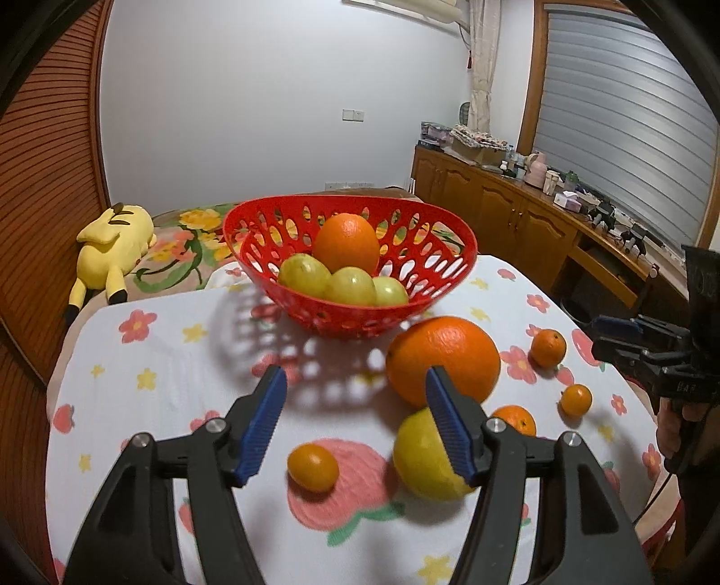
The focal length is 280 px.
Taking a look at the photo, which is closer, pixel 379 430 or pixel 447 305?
pixel 379 430

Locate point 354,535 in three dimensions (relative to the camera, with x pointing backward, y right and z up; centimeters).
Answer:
(-13.4, -0.2, -15.8)

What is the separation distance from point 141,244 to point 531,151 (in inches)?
93.95

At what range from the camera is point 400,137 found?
2.027m

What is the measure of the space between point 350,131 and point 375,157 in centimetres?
32.4

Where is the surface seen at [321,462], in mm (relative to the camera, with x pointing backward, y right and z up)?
(-154, -22, -105)

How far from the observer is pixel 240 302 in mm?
304

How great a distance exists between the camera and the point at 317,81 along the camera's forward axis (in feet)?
4.948

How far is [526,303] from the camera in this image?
36.7cm

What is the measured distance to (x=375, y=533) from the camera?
0.448 feet

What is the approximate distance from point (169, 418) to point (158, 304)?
16.4 cm

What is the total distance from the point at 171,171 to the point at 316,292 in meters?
2.020

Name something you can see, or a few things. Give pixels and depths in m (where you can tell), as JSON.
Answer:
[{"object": "tabletop", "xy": [158, 405], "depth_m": 0.184}, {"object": "yellow plush toy", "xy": [115, 239]}, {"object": "red basket", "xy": [351, 315], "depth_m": 0.191}, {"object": "small orange", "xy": [313, 467], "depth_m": 0.150}, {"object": "large orange", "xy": [443, 360]}, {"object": "yellow lemon", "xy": [425, 455], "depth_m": 0.140}]

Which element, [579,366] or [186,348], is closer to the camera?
[186,348]

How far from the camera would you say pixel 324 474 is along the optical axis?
0.149 metres

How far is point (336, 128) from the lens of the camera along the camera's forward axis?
71.14 inches

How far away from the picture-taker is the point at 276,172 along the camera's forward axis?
1.870 metres

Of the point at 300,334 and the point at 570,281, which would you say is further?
the point at 570,281
